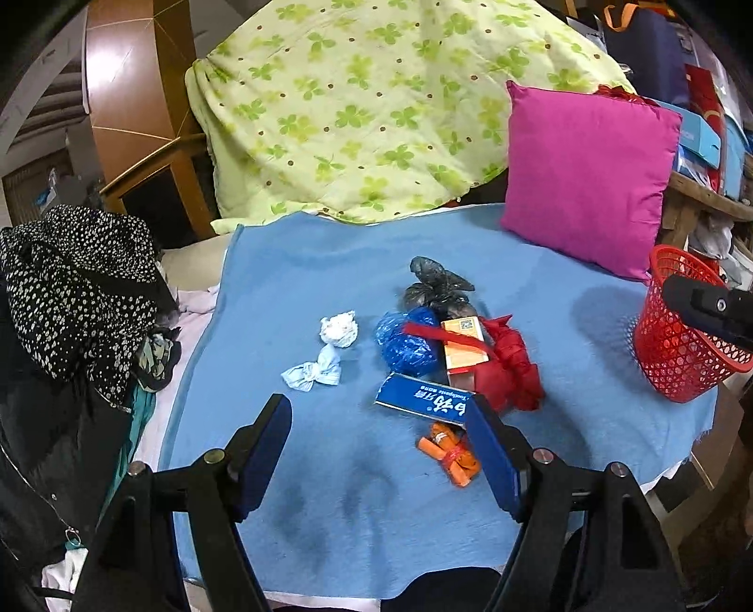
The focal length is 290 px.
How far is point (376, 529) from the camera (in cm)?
22.4
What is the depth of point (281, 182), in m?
0.85
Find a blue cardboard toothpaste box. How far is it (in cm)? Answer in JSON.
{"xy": [437, 402], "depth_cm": 26.0}
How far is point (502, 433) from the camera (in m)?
0.09
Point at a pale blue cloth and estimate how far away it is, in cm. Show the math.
Location: (323, 370)
Edges: (293, 389), (339, 359)
Span in pixels = sqrt((339 - 293)**2 + (389 - 359)**2) = 55 px
True span ~ 7.3 cm
Depth = focal length * true span / span in pixels = 290 * 7.3 / 55 = 38.5 cm
